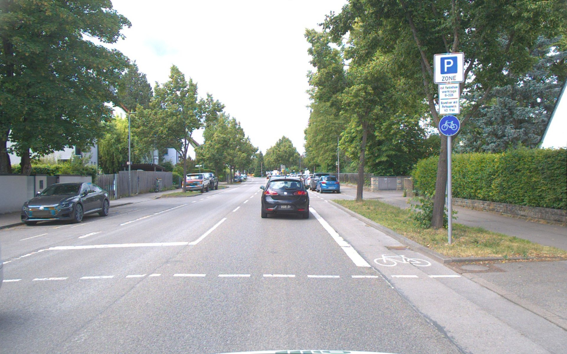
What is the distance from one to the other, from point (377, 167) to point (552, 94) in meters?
15.2

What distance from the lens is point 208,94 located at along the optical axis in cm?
4148

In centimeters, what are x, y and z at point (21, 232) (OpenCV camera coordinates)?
(-299, 63, 535)

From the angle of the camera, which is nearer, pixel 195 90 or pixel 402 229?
pixel 402 229

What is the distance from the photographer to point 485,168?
18.0 m

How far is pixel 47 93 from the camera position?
773 inches

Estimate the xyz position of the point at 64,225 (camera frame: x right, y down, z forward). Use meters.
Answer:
(-7.55, 1.67, 16.10)

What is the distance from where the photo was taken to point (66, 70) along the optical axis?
76.5 feet

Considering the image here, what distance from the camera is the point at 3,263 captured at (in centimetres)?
505

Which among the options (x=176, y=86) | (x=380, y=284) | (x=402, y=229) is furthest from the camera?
(x=176, y=86)

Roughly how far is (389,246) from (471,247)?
5.72ft

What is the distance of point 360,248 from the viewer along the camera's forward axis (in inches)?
402

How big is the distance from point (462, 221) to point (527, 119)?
881 inches

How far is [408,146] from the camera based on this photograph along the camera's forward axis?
40.5m

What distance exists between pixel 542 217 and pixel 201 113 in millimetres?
31298

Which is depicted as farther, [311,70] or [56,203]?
[311,70]

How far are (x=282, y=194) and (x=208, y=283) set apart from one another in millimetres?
9467

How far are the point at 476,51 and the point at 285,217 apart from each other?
8.50 metres

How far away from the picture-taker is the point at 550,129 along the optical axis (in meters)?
27.2

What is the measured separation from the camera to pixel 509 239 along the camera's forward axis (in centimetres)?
1059

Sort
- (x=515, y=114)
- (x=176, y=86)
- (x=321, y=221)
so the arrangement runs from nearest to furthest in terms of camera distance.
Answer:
(x=321, y=221)
(x=515, y=114)
(x=176, y=86)

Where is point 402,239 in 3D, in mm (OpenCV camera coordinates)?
(2722, 1478, 11384)
